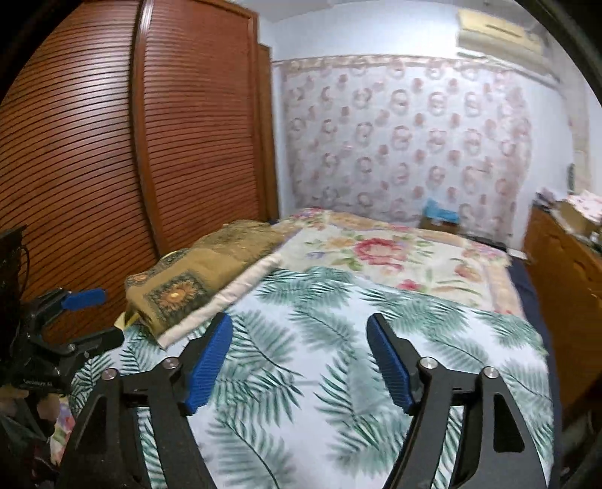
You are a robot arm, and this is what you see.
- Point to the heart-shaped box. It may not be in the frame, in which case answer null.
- null
- Is the distance from the camera to the brown slatted wardrobe at (x=112, y=150) greater than the distance to the point at (x=456, y=163)? Answer yes or no. It may not be in the frame, in which case answer null.
- no
- what is distance of the floral quilt at (x=395, y=252) to the camera
It may not be in the frame, in which case answer null.
- 988 millimetres
